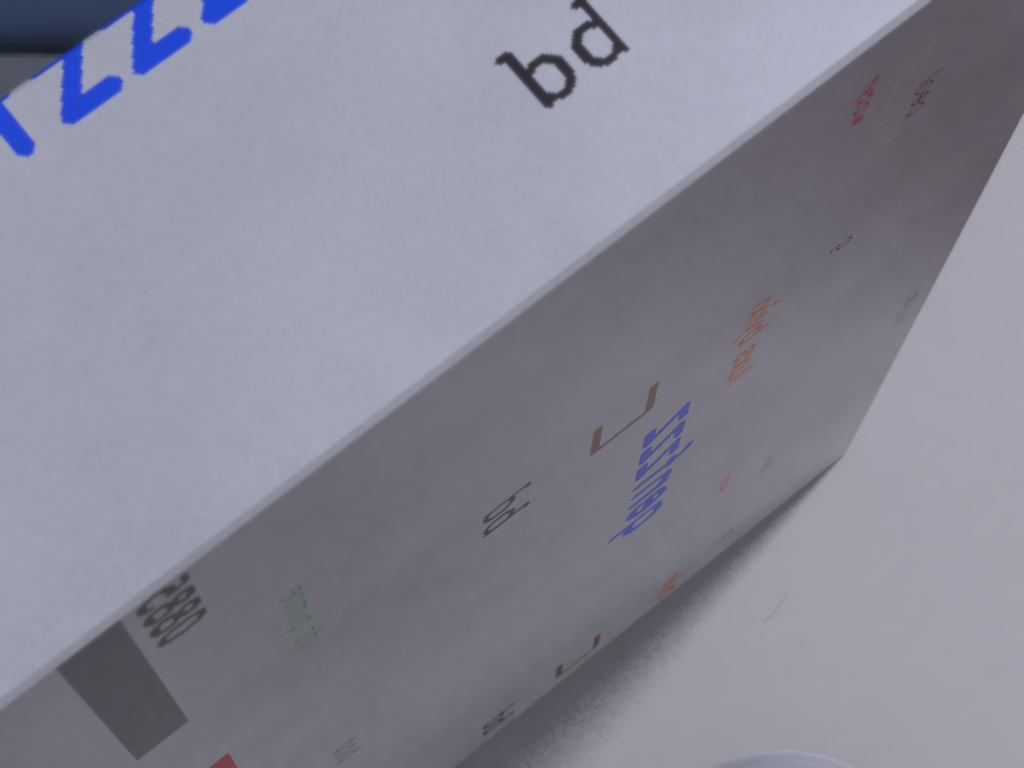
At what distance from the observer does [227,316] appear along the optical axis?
0.27m

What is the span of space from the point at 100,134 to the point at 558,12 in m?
0.05

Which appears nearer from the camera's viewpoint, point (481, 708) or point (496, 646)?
point (496, 646)

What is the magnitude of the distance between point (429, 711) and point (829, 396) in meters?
0.10

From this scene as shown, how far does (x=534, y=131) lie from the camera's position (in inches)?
10.70

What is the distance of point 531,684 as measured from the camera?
1.657 feet

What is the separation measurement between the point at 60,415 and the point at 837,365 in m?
0.21

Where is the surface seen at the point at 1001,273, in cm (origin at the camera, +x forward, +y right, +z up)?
(56.3, 11.3, 2.6)

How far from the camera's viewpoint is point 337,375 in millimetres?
263

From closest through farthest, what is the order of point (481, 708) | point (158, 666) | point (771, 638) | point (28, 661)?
point (28, 661), point (158, 666), point (481, 708), point (771, 638)

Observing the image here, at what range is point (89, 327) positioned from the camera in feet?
0.87

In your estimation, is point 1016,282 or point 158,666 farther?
point 1016,282

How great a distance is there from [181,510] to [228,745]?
95 mm

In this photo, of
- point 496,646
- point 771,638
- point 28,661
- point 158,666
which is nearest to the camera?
point 28,661

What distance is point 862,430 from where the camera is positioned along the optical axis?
0.55 m

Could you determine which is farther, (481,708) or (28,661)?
(481,708)

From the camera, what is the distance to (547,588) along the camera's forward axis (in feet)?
1.39

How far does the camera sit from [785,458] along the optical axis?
492 millimetres

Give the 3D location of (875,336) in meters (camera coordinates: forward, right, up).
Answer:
(0.445, 0.066, 0.009)

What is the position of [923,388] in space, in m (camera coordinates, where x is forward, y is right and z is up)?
(0.555, 0.094, -0.001)

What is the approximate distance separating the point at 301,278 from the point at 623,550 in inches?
7.46

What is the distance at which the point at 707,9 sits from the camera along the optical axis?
0.907 feet

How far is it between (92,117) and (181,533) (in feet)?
0.16
